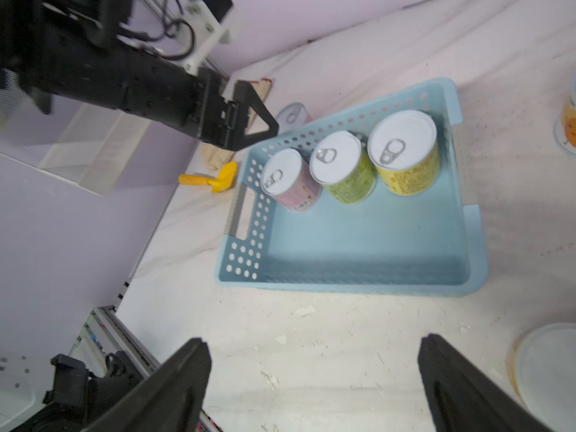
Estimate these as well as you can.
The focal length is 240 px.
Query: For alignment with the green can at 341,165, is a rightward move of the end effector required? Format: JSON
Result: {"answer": true}
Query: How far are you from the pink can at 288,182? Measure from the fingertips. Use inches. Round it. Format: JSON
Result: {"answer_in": 11}
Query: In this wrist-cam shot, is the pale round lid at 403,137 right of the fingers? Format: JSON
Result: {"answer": true}
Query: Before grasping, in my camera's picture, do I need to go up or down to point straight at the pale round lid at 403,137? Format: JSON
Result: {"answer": "up"}
